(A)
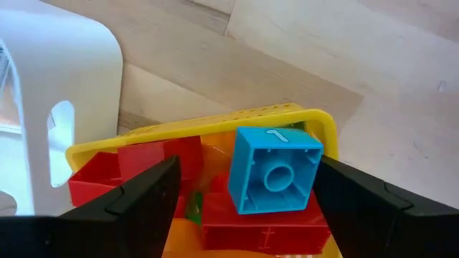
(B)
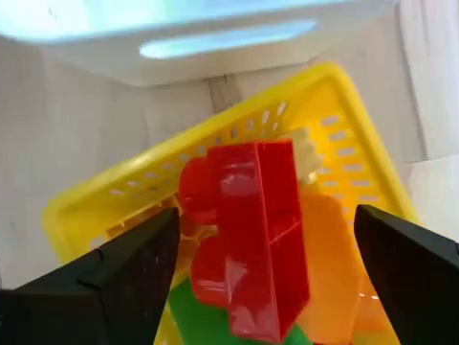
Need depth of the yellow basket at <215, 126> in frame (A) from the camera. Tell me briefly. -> 4 in from the camera.
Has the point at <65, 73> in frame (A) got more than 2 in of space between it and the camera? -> yes
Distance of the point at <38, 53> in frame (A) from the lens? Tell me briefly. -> About 4 in.
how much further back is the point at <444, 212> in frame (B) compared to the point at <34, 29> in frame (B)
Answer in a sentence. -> It's 3 in deeper.
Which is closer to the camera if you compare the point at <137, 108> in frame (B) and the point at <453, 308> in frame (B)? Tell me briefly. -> Going with the point at <453, 308> in frame (B).
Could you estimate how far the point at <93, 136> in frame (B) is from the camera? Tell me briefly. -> Roughly 6 in from the viewpoint.
